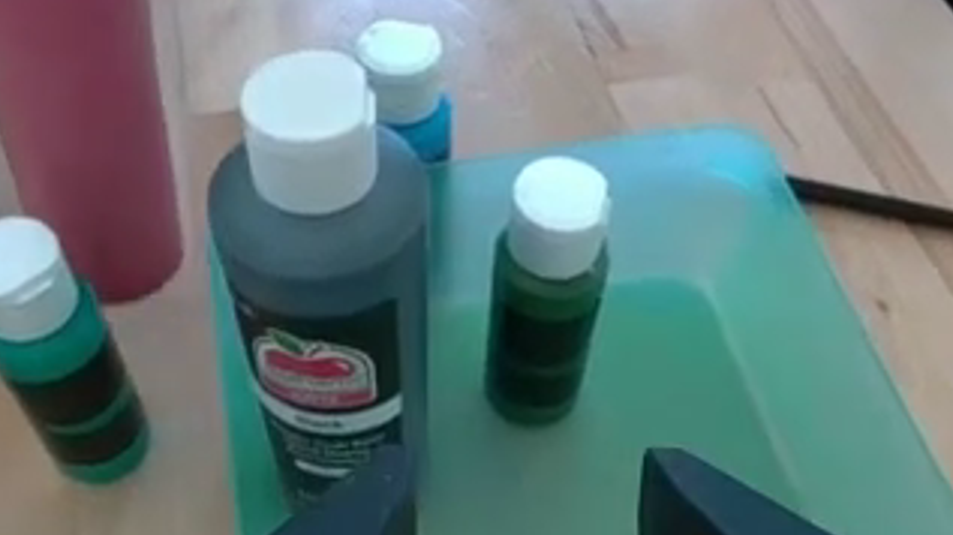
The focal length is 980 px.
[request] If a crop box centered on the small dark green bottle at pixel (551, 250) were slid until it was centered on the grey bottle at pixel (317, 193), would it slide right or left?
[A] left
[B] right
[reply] A
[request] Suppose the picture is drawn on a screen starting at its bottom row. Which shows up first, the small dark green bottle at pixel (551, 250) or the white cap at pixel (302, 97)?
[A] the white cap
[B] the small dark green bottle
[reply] B
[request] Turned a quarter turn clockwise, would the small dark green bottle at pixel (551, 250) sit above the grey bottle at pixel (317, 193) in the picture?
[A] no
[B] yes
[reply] A
